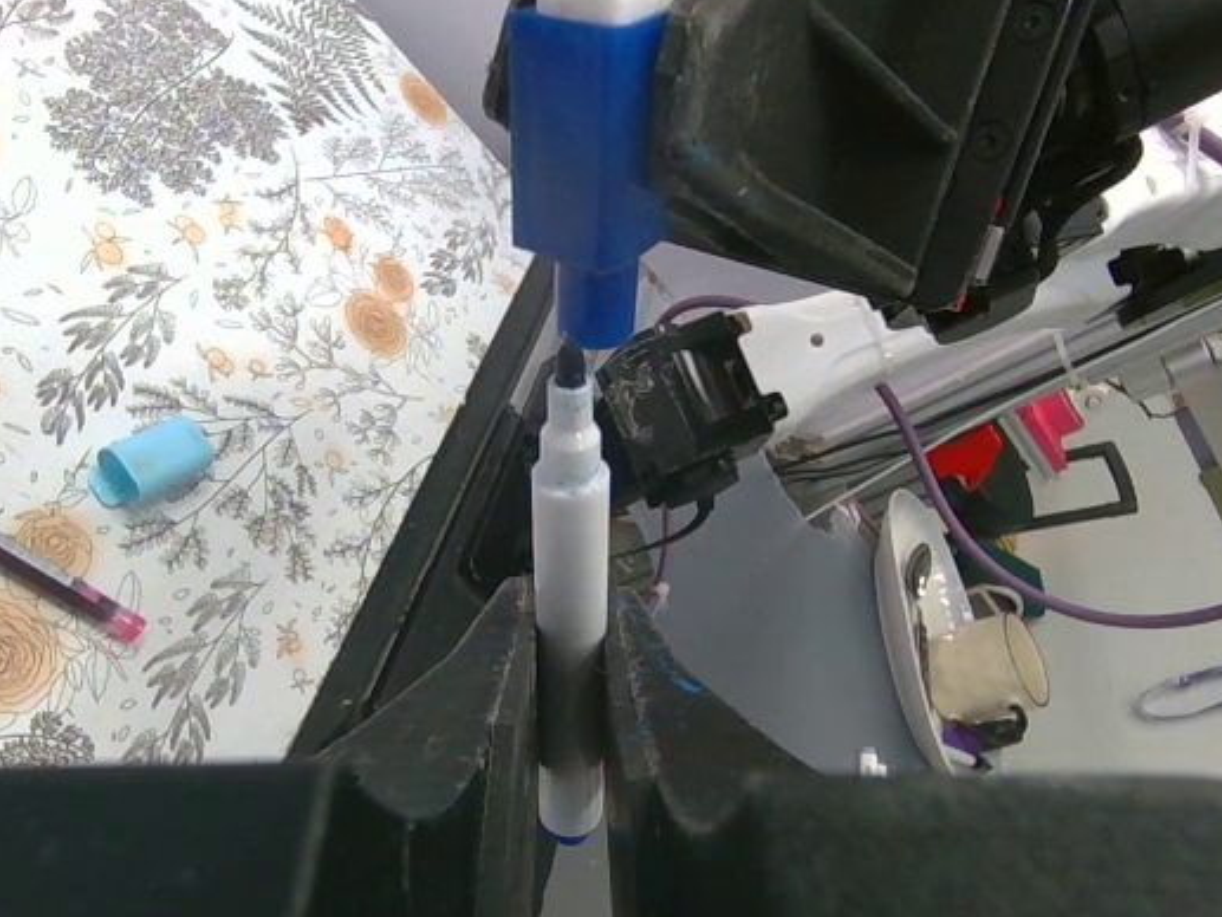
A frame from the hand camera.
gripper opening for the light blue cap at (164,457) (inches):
1.0
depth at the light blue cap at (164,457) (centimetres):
35.1
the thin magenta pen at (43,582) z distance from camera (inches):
12.3
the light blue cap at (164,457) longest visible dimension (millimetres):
45
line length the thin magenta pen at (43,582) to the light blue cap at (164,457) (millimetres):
63
